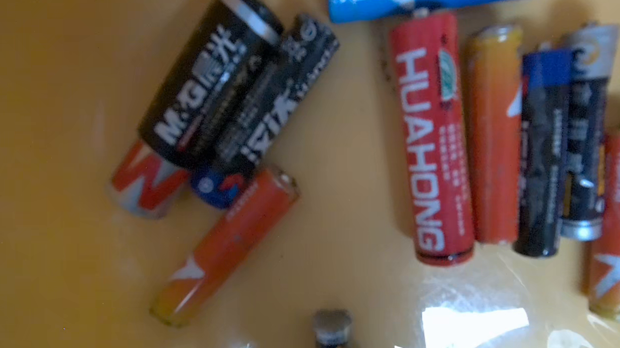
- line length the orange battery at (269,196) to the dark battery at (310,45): 0.03m
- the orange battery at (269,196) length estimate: 0.05m
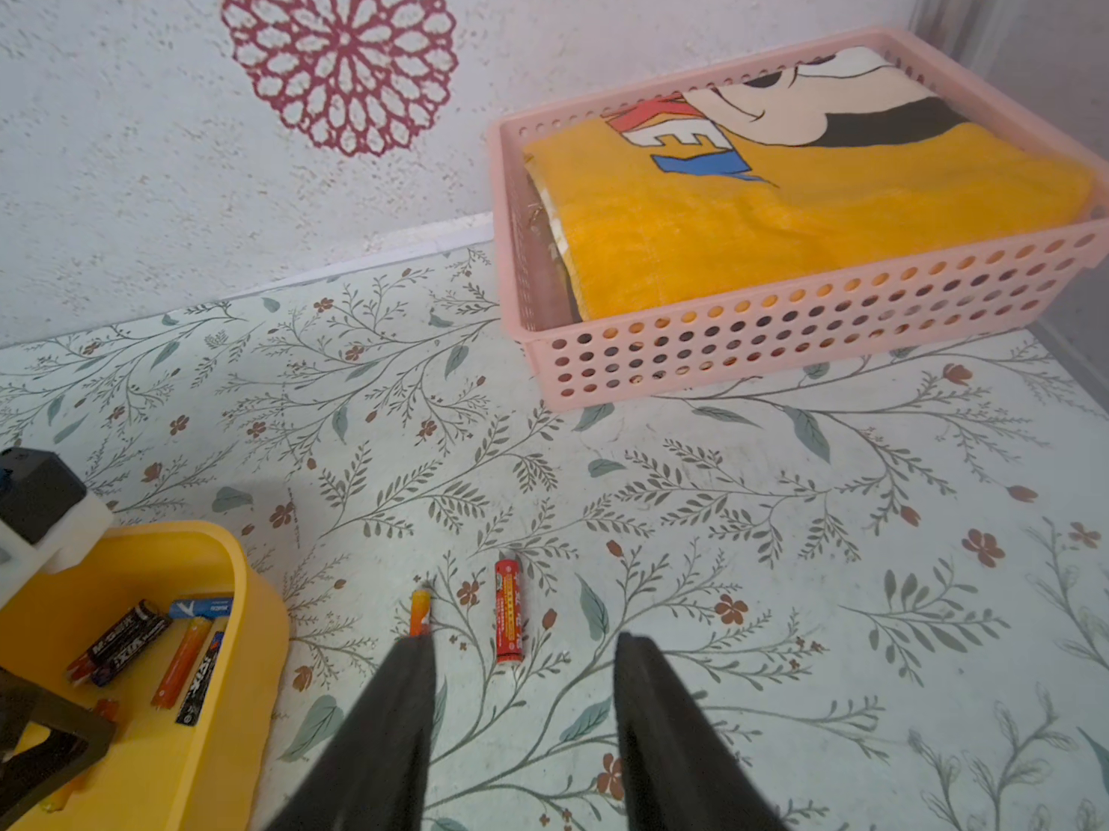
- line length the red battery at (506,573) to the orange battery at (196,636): 0.18m
